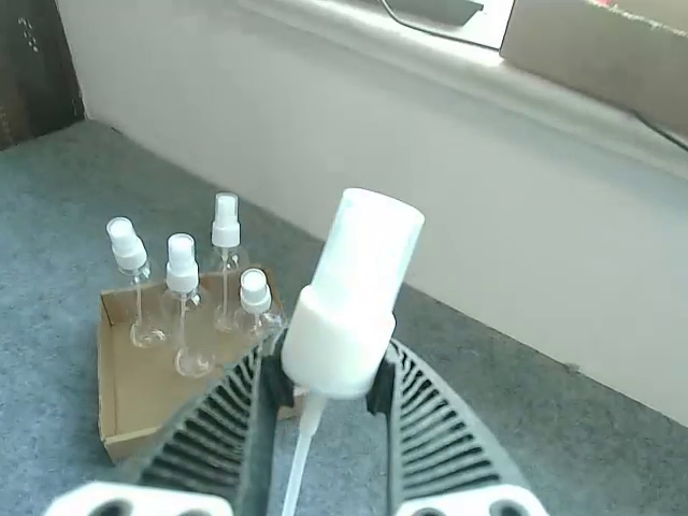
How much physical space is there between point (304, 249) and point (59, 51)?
42.2 cm

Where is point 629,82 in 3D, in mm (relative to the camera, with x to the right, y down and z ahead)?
(173, -112, 308)

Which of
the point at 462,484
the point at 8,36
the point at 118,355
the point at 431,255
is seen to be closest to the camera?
the point at 462,484

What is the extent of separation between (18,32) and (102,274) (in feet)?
1.109

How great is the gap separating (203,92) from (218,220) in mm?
227

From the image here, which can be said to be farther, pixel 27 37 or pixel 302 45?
pixel 27 37

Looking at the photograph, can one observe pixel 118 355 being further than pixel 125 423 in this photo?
Yes

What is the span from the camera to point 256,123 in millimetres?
533

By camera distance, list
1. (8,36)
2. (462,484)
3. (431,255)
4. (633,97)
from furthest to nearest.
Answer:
(8,36) > (431,255) > (633,97) > (462,484)

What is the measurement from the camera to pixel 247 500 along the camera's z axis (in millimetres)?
77

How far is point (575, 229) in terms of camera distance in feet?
1.331

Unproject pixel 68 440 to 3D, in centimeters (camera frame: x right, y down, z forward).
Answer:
(-22.9, 14.4, 38.5)

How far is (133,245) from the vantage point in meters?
0.372

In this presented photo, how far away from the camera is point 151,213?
1.904 ft

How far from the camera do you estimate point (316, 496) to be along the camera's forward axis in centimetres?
38.0

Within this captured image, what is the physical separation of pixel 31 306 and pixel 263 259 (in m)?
0.228

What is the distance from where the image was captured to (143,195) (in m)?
0.602

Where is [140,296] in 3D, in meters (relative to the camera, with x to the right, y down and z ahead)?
(-0.195, 0.034, 0.437)

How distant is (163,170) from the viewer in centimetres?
64.1

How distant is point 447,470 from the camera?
0.082 meters

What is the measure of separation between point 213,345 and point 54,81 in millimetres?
459

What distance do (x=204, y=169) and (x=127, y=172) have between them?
99mm

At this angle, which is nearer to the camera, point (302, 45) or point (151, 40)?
point (302, 45)
